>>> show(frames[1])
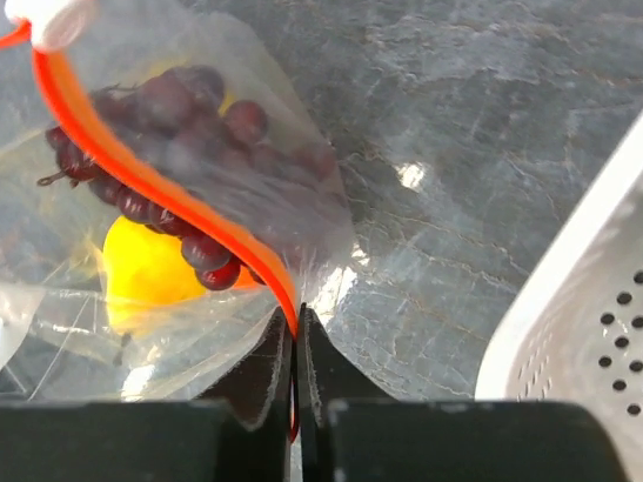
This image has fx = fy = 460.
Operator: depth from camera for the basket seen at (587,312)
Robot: 22.0 cm
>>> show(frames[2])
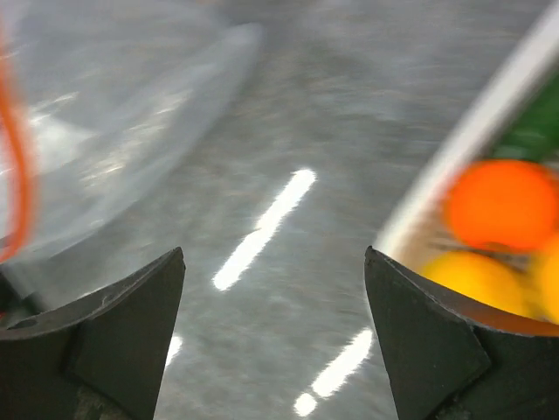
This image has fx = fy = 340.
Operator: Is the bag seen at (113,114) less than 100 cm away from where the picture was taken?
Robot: yep
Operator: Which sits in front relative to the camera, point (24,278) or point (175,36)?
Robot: point (175,36)
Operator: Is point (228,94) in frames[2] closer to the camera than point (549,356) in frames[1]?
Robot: nope
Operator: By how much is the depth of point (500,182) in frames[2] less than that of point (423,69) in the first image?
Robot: 3.5 cm
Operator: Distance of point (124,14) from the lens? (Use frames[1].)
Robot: 34.7 cm
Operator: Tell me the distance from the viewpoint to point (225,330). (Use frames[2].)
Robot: 37.1 cm
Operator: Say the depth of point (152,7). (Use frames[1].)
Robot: 33.8 cm
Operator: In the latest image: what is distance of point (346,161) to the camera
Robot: 32.8 cm
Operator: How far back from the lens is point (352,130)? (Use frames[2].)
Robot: 32.6 cm
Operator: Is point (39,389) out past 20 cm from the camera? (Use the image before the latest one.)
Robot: yep
